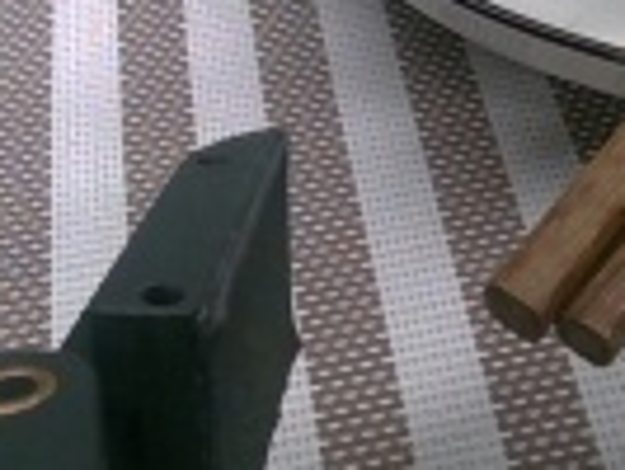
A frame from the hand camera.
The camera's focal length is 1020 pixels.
What is the depth value of the surface at (387, 260)?
From where the picture was taken, the surface at (387, 260) is about 14.6 cm away.
Under 30 cm from the camera, the surface at (340, 124)?
Yes.
In this picture, how far from the camera is the surface at (35, 204)?
The camera depth at the surface at (35, 204) is 15.8 cm.
Depth estimate for the surface at (129, 129), please.
The camera depth at the surface at (129, 129) is 16.4 cm.
